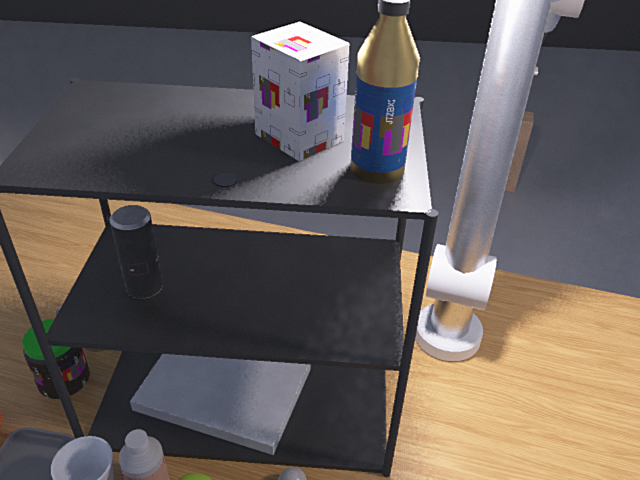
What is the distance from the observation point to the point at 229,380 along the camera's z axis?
1065 millimetres

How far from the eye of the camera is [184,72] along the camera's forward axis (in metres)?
3.566

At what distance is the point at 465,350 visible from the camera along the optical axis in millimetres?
1138

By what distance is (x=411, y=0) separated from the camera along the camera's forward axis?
3873 mm

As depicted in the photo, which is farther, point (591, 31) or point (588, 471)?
point (591, 31)

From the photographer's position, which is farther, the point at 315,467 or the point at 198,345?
the point at 315,467

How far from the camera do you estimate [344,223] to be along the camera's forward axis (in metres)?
2.514

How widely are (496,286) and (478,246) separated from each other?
32.1 centimetres

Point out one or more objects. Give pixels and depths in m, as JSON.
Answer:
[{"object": "bottle", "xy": [142, 458], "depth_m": 0.871}]

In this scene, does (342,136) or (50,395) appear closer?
(342,136)

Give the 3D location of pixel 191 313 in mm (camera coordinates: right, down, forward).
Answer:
(-181, 103, 876)

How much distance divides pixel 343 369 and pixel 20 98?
9.368 ft

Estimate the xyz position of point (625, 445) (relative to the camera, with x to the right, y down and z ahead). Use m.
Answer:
(0.504, 0.339, 1.029)

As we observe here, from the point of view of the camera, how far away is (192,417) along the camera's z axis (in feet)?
3.301

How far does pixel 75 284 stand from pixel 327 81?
1.618 feet

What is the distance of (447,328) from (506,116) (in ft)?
1.349

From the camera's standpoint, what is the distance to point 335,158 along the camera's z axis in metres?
0.732

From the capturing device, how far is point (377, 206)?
2.167 ft
